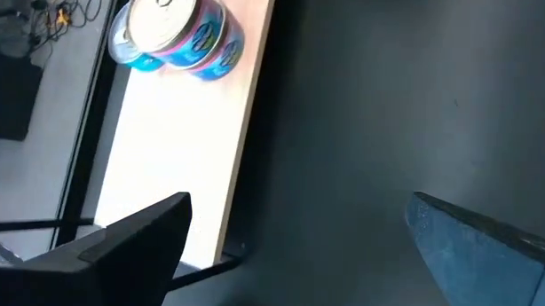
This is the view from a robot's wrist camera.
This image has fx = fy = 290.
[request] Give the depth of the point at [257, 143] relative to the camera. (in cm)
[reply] 33.9 cm
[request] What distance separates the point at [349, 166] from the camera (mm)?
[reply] 290 mm
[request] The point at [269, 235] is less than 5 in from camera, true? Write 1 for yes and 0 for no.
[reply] 0
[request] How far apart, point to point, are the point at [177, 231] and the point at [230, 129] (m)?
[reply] 0.223 m
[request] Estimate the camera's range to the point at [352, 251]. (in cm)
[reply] 27.6 cm
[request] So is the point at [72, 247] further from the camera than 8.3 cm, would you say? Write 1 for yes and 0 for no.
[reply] 0
